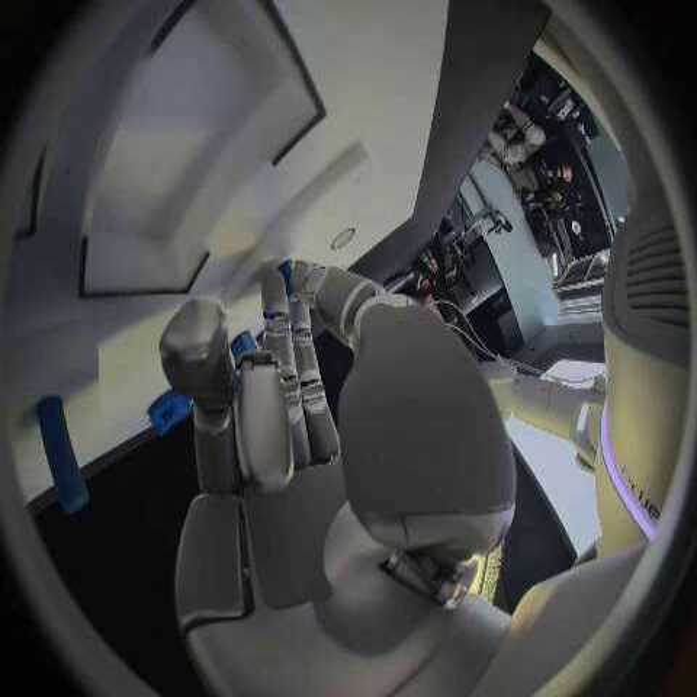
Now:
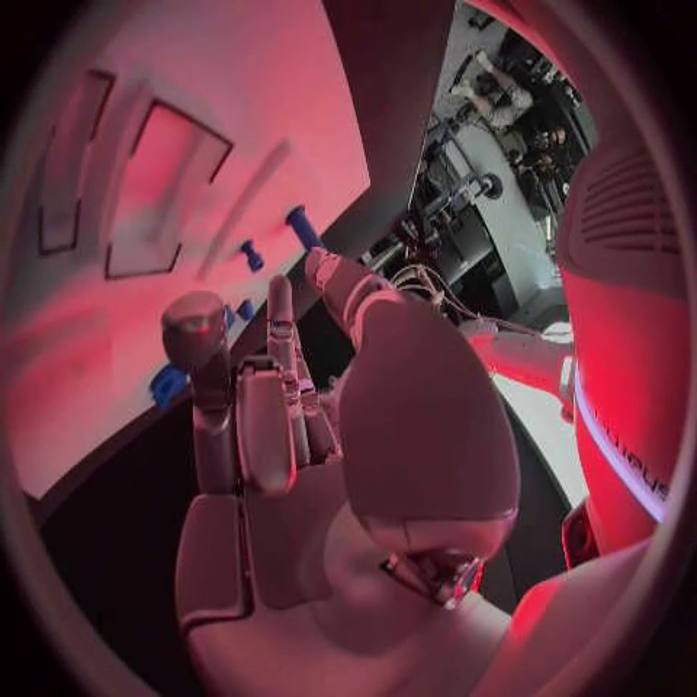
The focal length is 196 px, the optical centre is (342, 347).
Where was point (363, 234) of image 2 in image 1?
[388, 265]
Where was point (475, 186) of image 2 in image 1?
[489, 222]
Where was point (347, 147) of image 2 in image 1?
[409, 170]
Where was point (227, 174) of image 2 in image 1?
[283, 164]
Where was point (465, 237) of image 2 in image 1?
[476, 272]
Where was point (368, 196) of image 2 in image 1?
[406, 226]
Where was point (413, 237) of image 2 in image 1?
[432, 270]
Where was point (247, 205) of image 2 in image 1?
[296, 216]
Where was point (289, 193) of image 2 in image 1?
[342, 212]
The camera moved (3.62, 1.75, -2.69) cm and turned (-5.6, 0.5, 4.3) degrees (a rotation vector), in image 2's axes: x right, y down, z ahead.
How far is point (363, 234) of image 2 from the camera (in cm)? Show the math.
Match in image 1: (388, 265)
Lens distortion: too large to triangulate
Depth: about 43.9 cm
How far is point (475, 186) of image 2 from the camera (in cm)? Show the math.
Match in image 1: (489, 222)
Lens distortion: too large to triangulate
Depth: about 100.1 cm
